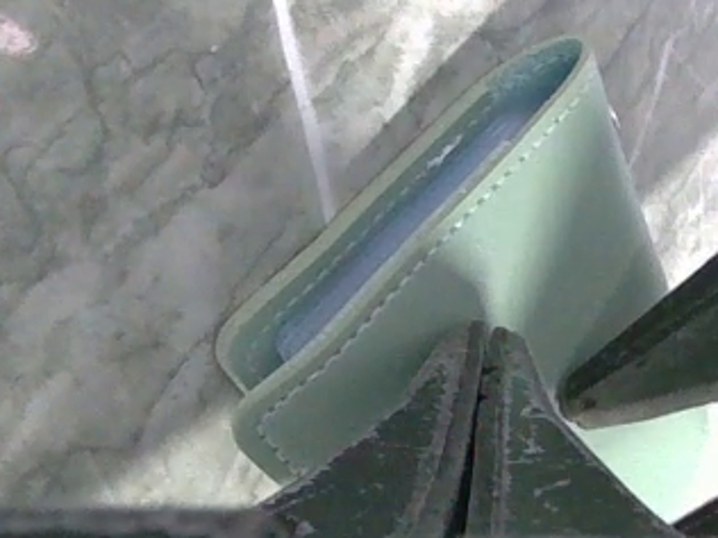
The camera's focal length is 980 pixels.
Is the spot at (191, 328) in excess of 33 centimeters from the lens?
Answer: no
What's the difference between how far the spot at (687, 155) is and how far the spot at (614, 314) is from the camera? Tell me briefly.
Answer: Just about 3.0 centimeters.
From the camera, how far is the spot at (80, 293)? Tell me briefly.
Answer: That's 12.7 centimeters.
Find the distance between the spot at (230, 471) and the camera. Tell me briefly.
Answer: It's about 15.2 centimeters away.
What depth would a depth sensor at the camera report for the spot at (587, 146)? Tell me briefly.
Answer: That's 15.5 centimeters.
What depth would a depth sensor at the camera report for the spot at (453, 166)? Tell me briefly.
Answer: 14.7 centimeters, roughly.
